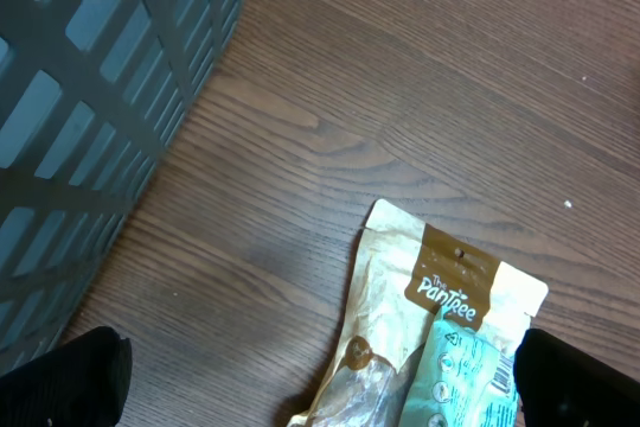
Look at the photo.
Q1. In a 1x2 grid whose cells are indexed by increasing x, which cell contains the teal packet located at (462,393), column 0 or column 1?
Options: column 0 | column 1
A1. column 1

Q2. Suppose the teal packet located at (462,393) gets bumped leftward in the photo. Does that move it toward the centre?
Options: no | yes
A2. yes

